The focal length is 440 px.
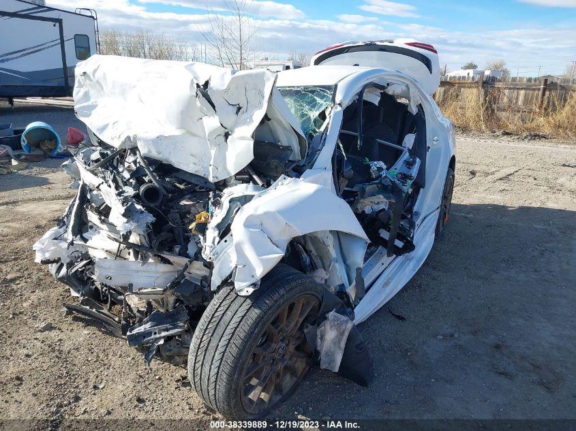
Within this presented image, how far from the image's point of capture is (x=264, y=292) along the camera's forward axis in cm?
236

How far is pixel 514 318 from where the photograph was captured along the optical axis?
3.74 meters

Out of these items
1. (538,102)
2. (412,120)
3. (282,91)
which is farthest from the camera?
(538,102)

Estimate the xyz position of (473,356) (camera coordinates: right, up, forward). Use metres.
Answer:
(1.36, -1.04, 3.22)

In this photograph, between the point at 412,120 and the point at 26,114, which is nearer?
the point at 412,120

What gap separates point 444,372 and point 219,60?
51.0ft

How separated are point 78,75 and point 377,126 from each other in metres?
3.06

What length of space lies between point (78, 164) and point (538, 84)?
15.7m

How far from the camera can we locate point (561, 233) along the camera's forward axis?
5676mm

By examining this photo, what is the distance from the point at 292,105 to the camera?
12.4ft

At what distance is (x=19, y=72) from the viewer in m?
15.1

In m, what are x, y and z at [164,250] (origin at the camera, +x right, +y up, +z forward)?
(-0.75, -0.22, 2.68)

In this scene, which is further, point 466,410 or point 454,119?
point 454,119

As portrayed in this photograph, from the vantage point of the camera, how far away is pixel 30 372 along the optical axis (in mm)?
2914

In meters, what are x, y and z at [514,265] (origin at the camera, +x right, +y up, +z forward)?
(2.46, -0.55, 4.75)

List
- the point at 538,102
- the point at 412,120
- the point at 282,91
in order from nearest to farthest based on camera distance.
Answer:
the point at 282,91, the point at 412,120, the point at 538,102

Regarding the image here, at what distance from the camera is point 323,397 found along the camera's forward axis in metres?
2.76

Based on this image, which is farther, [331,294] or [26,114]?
[26,114]

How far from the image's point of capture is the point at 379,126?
4.96 meters

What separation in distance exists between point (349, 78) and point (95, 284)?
255 cm

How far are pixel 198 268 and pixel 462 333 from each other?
2.22 metres

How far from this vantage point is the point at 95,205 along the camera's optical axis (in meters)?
3.07

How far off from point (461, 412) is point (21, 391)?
273cm
